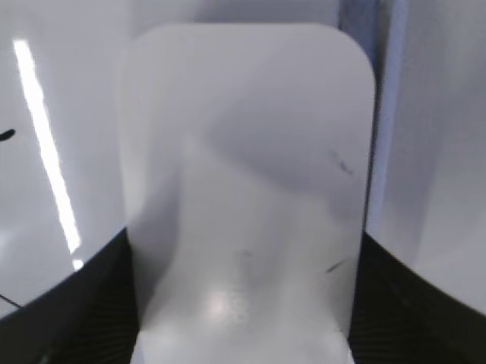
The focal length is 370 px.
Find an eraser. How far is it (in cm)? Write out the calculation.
Pixel: (247, 190)
Edges: (124, 193), (364, 193)
Apparent size = 364 − 124 = 240 px
True size ≈ 5.9 cm
Depth = focal length × true size ÷ apparent size = 370 × 5.9 ÷ 240 = 9.1 cm
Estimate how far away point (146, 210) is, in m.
0.094
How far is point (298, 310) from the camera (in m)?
0.100
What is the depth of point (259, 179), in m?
0.089
